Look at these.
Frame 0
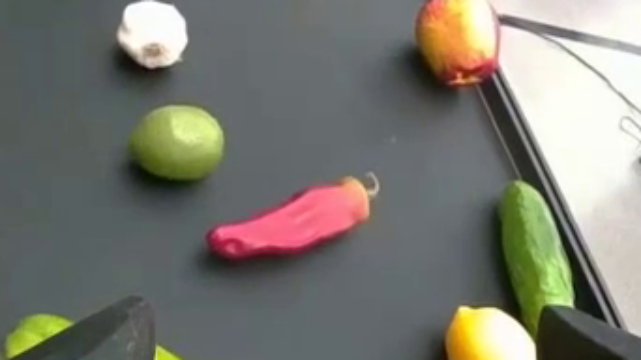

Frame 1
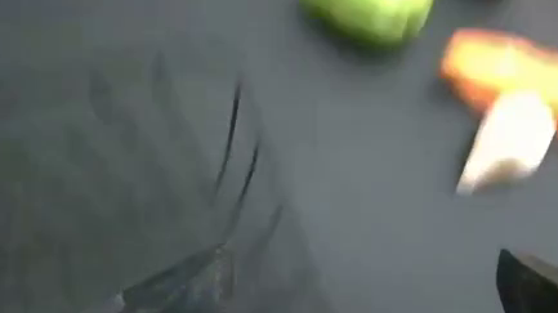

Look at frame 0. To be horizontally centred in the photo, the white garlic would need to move right.
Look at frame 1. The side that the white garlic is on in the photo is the right.
